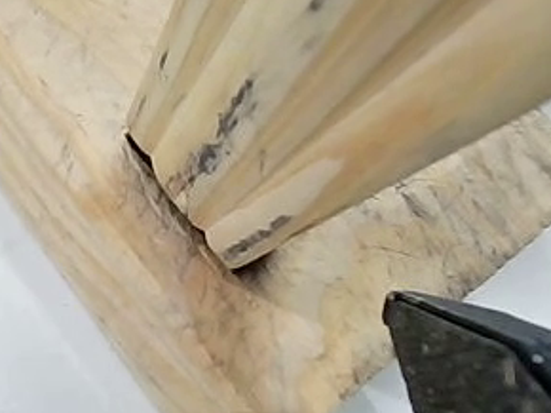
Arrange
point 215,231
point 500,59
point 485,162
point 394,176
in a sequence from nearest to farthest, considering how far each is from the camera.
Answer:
point 500,59, point 394,176, point 215,231, point 485,162

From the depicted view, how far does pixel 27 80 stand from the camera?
120 mm

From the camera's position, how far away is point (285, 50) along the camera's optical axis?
8.2 centimetres

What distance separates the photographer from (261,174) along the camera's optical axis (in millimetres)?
95

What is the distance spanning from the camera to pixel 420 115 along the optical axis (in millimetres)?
74

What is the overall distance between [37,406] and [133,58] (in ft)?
0.27

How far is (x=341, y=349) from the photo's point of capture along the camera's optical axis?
11.8cm

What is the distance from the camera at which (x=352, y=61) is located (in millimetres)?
76

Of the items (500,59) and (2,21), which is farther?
(2,21)

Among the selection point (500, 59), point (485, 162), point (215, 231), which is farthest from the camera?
point (485, 162)

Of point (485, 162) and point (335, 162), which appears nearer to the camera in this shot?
point (335, 162)

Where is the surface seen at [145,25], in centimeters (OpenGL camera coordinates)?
(-3.2, 4.4, -14.4)

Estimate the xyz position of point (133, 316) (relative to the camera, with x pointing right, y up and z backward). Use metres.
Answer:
(-0.028, -0.022, -0.112)

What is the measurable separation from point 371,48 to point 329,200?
26mm

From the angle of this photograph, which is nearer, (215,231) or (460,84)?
(460,84)

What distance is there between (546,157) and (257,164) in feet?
0.34

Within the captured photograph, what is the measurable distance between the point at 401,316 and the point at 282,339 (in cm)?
2.8

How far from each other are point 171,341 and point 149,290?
0.01 metres

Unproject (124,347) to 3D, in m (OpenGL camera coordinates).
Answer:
(-0.032, -0.030, -0.117)

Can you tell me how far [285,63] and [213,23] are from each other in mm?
16

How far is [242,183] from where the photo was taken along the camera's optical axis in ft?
0.33

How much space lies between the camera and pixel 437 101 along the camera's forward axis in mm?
72

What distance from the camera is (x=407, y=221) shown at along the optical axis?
13.2cm
